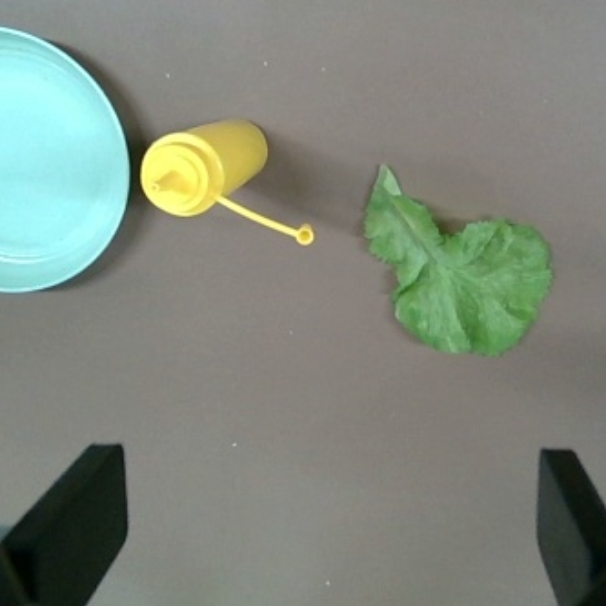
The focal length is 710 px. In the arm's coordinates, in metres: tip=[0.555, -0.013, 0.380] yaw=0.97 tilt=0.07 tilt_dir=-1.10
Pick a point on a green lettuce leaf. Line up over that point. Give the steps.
Green lettuce leaf: at (463, 281)
Going straight down, the gripper lands at: (382, 201)
Gap right in the image ~ 0.060 m
Gap up in the image ~ -0.062 m
Image right, in the arm's axes = (cos(yaw), sin(yaw)) = (cos(0.97), sin(0.97)) = (0.565, 0.825)
Image up, in the arm's axes = (-sin(yaw), cos(yaw)) = (-0.825, 0.565)
Move = gap right * image right + gap up * image up = 0.060 * (0.565, 0.825) + (-0.062) * (-0.825, 0.565) = (0.085, 0.014) m
Target = tip + move = (0.555, -0.013) + (0.085, 0.014) = (0.640, 0.001) m
Length of the move = sqrt(0.085**2 + 0.014**2) = 0.086 m
Lined up before the move (within 0.02 m)? 0.086 >= 0.02, so no
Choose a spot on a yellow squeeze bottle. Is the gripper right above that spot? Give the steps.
Yellow squeeze bottle: at (202, 170)
Going straight down, the gripper lands at: (382, 201)
Gap right in the image ~ -0.095 m
Gap up in the image ~ 0.041 m
Image right, in the arm's axes = (cos(yaw), sin(yaw)) = (cos(0.97), sin(0.97)) = (0.565, 0.825)
Image up, in the arm's axes = (-sin(yaw), cos(yaw)) = (-0.825, 0.565)
Move = gap right * image right + gap up * image up = -0.095 * (0.565, 0.825) + 0.041 * (-0.825, 0.565) = (-0.087, -0.055) m
Target = tip + move = (0.555, -0.013) + (-0.087, -0.055) = (0.468, -0.068) m
Length of the move = sqrt((-0.087)**2 + (-0.055)**2) = 0.103 m
Lined up (within 0.02 m)? 0.103 >= 0.02, so no
